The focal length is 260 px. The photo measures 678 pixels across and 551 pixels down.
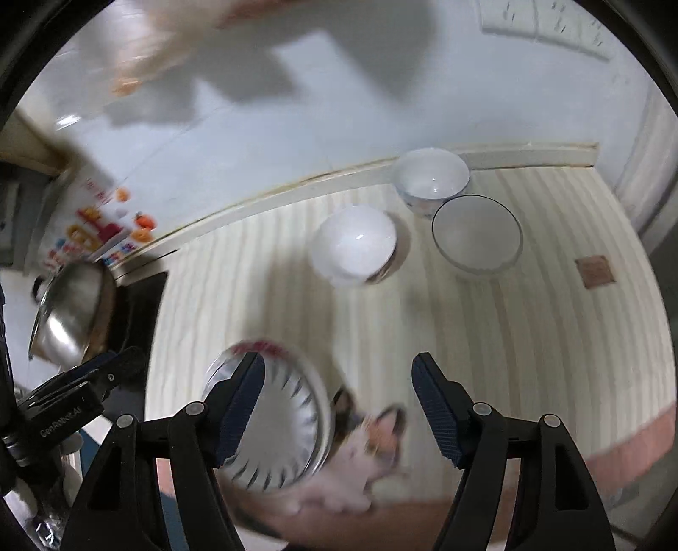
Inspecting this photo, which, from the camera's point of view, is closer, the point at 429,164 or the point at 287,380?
the point at 287,380

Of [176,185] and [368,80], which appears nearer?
[368,80]

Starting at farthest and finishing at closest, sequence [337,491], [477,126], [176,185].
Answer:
1. [176,185]
2. [477,126]
3. [337,491]

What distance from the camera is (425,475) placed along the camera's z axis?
22.5cm

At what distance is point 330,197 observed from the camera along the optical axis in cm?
43.6

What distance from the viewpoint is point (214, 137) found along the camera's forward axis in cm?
31.7

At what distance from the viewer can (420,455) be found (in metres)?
0.24

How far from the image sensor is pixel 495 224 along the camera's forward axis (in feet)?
0.96

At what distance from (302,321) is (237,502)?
0.30m

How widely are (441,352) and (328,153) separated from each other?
0.33 m

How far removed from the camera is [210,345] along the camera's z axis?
1.287 feet

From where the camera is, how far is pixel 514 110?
10.15 inches

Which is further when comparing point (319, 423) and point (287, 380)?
point (287, 380)

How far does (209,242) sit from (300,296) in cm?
27.8

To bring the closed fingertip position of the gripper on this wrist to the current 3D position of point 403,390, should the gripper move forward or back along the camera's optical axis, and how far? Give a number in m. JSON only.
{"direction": "forward", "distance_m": 0.148}

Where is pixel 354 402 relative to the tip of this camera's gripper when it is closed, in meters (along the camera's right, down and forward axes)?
(0.019, 0.098, 0.160)

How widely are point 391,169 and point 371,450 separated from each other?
404mm

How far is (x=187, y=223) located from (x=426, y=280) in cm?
48.6

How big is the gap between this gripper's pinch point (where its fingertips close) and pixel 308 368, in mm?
166

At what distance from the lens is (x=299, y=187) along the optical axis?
419 mm

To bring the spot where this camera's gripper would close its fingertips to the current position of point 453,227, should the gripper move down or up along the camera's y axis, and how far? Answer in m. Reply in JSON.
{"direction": "up", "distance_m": 0.115}

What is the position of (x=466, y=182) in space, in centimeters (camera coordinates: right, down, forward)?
(17.4, -14.2, 29.9)

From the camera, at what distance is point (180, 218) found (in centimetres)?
47.5

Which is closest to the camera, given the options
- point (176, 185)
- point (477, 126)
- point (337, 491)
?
point (337, 491)

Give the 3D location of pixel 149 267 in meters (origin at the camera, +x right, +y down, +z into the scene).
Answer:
(-0.509, -0.056, 0.574)

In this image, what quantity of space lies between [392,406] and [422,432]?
0.157ft

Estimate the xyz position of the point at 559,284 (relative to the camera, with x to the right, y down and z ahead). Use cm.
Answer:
(29.7, -0.6, 25.5)
